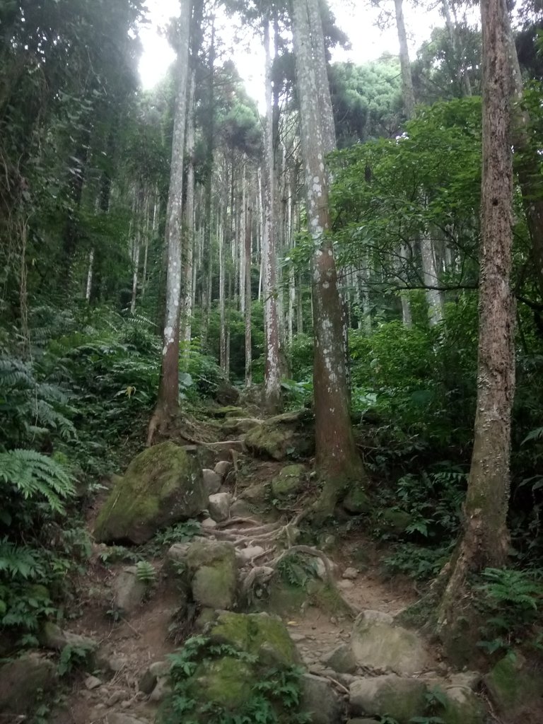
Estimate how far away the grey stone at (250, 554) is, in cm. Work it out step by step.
Edge pixels: (237, 557), (264, 550)
Real size ≈ 33.9 cm
Size in pixels = √((264 - 237)² + (557 - 550)²) = 28 px
Focal length ≈ 500 px
Depth = focal length · real size / size in pixels = 500 · 33.9 / 28 = 605.4 cm
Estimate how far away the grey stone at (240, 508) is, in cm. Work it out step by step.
Edge pixels: (230, 513), (253, 513)
Real size ≈ 33.8 cm
Size in pixels = 253 - 230 = 23 px
Depth = focal length · real size / size in pixels = 500 · 33.8 / 23 = 734.8 cm
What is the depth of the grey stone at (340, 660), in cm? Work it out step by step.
Edge pixels: (322, 660), (356, 660)
Real size ≈ 28.9 cm
Size in pixels = 356 - 322 = 34 px
Depth = focal length · real size / size in pixels = 500 · 28.9 / 34 = 425.0 cm
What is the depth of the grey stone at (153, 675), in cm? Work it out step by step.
Edge pixels: (166, 660), (140, 692)
Real size ≈ 34.7 cm
Size in pixels = √((166 - 140)² + (692 - 660)²) = 41 px
Depth = focal length · real size / size in pixels = 500 · 34.7 / 41 = 423.2 cm
